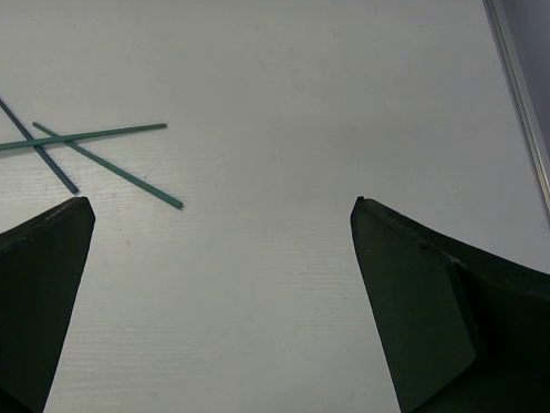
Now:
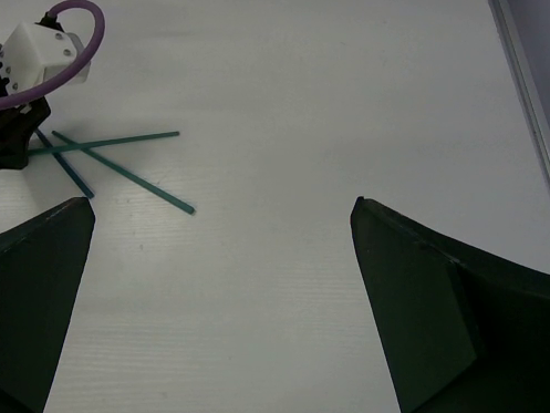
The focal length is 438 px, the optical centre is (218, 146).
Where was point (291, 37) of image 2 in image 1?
[281, 25]
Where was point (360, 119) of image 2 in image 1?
[351, 110]
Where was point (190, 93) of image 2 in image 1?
[177, 83]
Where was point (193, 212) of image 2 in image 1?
[181, 206]
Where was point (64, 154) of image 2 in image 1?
[46, 147]
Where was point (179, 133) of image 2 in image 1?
[166, 125]
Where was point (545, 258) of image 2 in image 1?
[532, 250]
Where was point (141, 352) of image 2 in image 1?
[129, 351]
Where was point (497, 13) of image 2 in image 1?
[488, 3]
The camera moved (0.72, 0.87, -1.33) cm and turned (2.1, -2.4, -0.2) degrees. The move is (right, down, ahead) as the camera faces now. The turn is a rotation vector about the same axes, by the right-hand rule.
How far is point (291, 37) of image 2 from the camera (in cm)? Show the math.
Match in image 1: (281, 25)
Lens distortion: small
Corrected for the turn = (281, 25) rotated by (-2.1, 2.4, 0.2) degrees = (300, 42)
Shift in x = 300 - 291 = 9 px, too small to triangulate
Depth by eye ~ 51.4 cm
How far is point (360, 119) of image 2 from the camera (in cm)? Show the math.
Match in image 1: (351, 110)
Lens distortion: small
Corrected for the turn = (351, 110) rotated by (-2.1, 2.4, 0.2) degrees = (371, 126)
Shift in x = 371 - 360 = 11 px
Pixels from centre = 371 - 218 = 153 px
Depth = (focal length * move right - pixels from centre * move ahead) / shift = (438 * 0.72 - 153 * (-1.33)) / 11 = (315.36 - (-203.49)) / 11 = 518.85 / 11 = 47.2 cm
